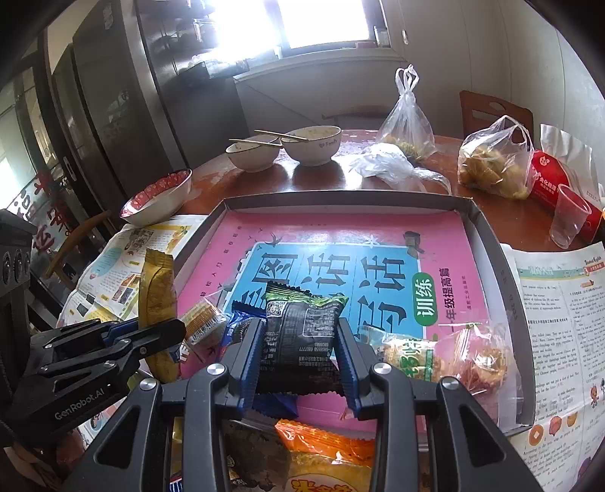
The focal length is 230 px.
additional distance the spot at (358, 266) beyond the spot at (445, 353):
10.0 cm
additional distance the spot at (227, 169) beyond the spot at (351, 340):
39.7 cm
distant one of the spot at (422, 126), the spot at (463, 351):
the spot at (422, 126)
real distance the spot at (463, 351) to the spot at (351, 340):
7.4 cm
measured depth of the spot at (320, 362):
10.0 cm
